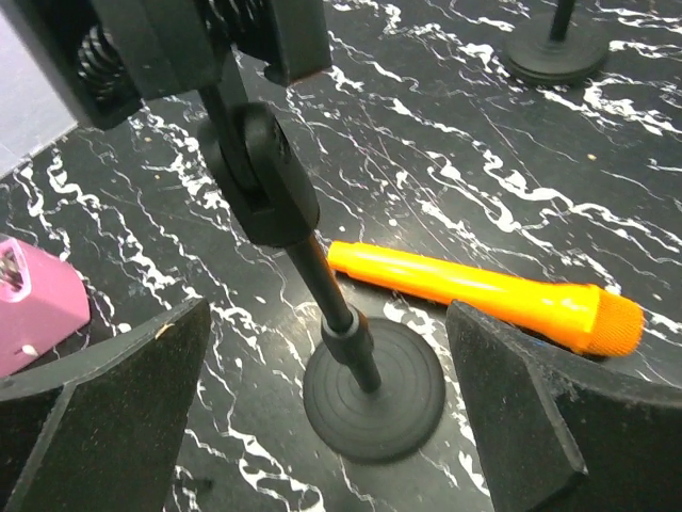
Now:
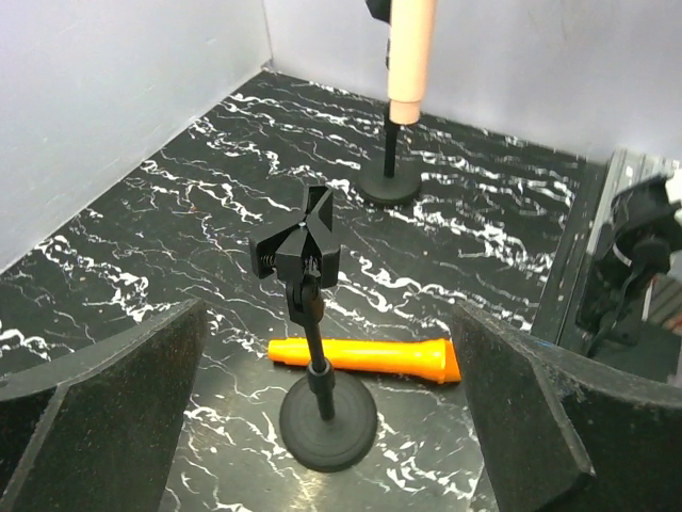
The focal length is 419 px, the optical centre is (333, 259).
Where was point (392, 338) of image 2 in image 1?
[511, 271]
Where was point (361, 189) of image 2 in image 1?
[509, 58]
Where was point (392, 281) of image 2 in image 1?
[529, 190]
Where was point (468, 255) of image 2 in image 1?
[667, 168]
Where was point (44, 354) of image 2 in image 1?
[95, 214]
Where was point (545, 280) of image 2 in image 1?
out of view
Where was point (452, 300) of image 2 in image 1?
[622, 231]
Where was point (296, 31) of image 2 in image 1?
out of view
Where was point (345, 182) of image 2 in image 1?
[487, 49]
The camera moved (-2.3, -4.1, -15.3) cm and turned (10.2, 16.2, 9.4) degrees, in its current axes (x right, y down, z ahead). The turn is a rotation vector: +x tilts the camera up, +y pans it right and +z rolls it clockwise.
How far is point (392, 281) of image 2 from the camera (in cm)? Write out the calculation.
In image 1: (529, 190)
Lens distortion: small
Without the rotation = (529, 190) rotated by (-10.2, -16.2, -9.4) degrees = (390, 249)
Parallax in y = 249 - 281 = -32 px
Pixels from centre = 249 - 259 = -10 px
Depth = (focal length · move down - pixels from centre · move ahead) / parallax = (419 · (-4.1) - (-10) · (-15.3)) / (-32) = (-1717.9 - 153) / (-32) = -1870.9 / (-32) = 58.5 cm
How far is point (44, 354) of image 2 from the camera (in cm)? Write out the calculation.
In image 1: (95, 214)
Lens distortion: small
Without the rotation = (95, 214) rotated by (-10.2, -16.2, -9.4) degrees = (-99, 348)
Parallax in x = -99 - 44 = -143 px
Pixels from centre = -99 - 333 = -432 px
Depth = (focal length · move right - pixels from centre · move ahead) / parallax = (419 · (-2.3) - (-432) · (-15.3)) / (-143) = (-963.7 - 6609.6) / (-143) = -7573.3 / (-143) = 53.0 cm
